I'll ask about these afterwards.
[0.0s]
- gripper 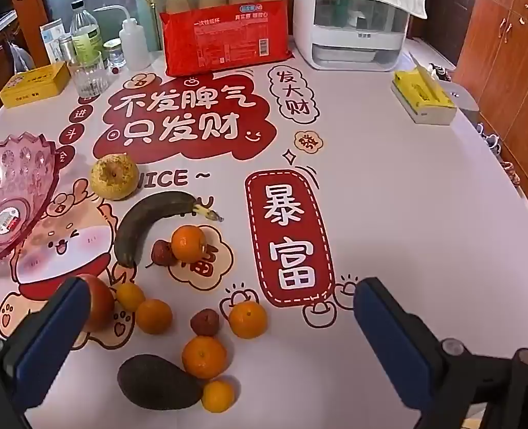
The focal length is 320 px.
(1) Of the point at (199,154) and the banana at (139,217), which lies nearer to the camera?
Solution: banana at (139,217)
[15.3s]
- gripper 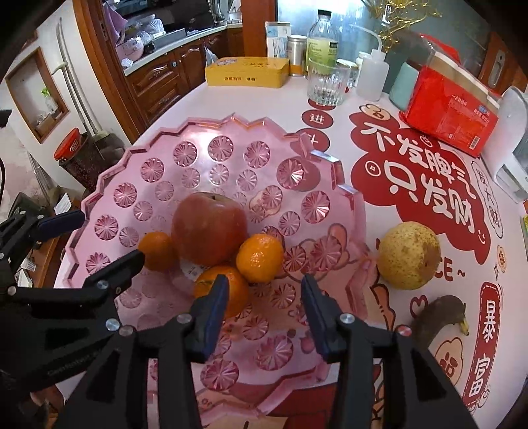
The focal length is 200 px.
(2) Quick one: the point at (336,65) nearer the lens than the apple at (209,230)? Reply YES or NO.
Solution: NO
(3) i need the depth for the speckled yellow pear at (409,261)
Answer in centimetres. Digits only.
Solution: 13.9
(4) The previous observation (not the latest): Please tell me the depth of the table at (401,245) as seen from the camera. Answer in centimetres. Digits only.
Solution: 40.5
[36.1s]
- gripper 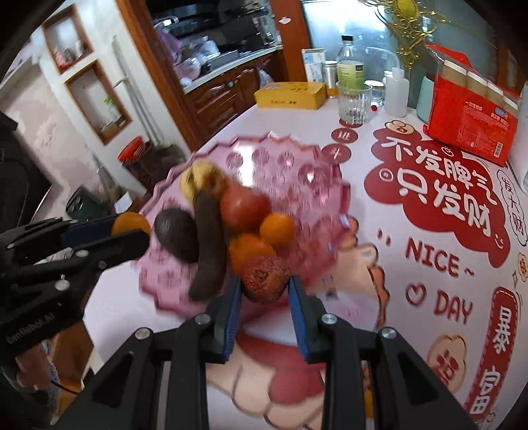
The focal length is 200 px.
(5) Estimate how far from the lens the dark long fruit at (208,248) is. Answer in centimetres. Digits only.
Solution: 22.0
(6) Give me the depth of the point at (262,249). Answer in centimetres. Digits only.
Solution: 18.9
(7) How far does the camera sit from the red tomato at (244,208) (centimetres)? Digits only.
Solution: 23.0
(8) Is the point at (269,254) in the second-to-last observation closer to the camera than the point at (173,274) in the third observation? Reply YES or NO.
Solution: YES
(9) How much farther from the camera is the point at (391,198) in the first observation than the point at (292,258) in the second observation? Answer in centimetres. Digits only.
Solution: 27.9
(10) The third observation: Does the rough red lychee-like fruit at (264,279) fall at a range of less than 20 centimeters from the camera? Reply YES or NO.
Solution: YES
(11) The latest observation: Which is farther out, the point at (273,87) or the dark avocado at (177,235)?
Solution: point at (273,87)
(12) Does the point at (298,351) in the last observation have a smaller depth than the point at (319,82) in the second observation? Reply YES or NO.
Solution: YES
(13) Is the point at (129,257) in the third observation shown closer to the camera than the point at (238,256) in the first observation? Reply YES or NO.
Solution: YES
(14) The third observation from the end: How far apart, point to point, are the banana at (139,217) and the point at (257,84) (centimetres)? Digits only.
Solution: 39.4
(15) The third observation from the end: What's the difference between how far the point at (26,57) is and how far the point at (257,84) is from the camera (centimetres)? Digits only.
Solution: 79.1
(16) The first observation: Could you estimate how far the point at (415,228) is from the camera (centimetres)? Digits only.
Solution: 42.2
